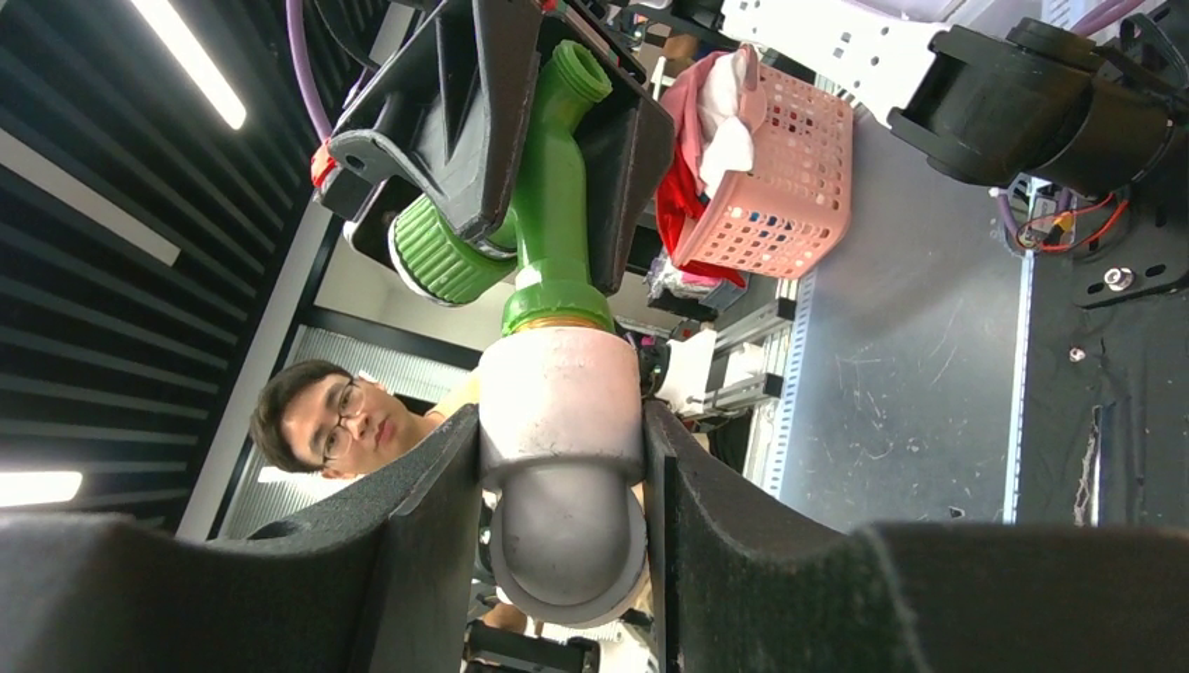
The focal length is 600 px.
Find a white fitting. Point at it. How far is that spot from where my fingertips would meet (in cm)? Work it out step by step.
Where the fingertips would meet: at (565, 412), depth ≈ 14.9 cm
White fitting: at (558, 389), depth ≈ 12.1 cm
Forward = object depth - fingertip depth = 12.1 - 14.9 = -2.8 cm
Right of the fingertips ≈ 0.0 cm
Down from the fingertips ≈ -0.8 cm
Straight-line distance = sqrt(forward^2 + right^2 + down^2) = sqrt((-2.8)^2 + 0.0^2 + (-0.8)^2) = 2.9 cm
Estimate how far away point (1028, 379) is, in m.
0.41
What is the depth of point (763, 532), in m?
0.07
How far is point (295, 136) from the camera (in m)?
3.54
